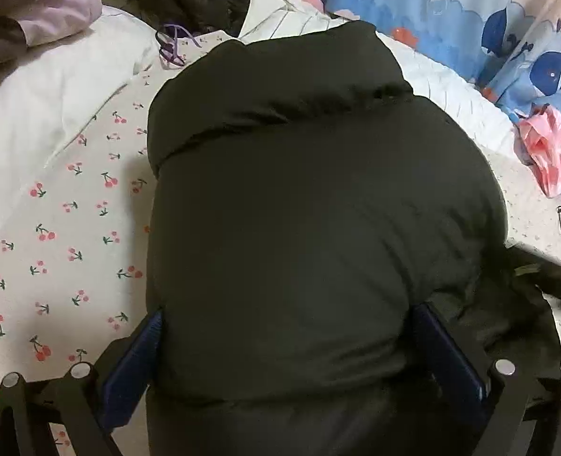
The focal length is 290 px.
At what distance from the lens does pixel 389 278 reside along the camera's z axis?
101 mm

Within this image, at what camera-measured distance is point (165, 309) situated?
0.103 meters

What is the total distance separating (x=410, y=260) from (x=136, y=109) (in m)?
0.321

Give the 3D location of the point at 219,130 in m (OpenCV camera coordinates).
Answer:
(-0.028, -0.045, 0.128)

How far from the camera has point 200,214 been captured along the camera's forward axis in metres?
0.112

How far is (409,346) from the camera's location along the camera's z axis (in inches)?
4.03

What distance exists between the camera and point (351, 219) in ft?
0.331

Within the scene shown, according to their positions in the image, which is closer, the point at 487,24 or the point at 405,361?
the point at 405,361

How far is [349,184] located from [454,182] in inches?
1.97

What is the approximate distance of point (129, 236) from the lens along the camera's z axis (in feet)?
0.694

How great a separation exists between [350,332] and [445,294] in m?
0.056

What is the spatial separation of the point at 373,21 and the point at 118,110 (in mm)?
827

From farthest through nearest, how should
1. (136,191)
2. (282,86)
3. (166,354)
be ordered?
(136,191) > (282,86) > (166,354)

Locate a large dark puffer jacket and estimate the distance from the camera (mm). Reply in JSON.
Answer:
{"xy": [309, 218], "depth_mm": 101}

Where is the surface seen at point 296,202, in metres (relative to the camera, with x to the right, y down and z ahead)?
(0.006, -0.009, 0.103)

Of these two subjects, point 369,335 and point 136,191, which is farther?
point 136,191

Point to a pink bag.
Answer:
(550, 146)

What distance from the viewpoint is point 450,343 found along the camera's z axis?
76 mm

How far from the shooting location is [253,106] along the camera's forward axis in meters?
0.124
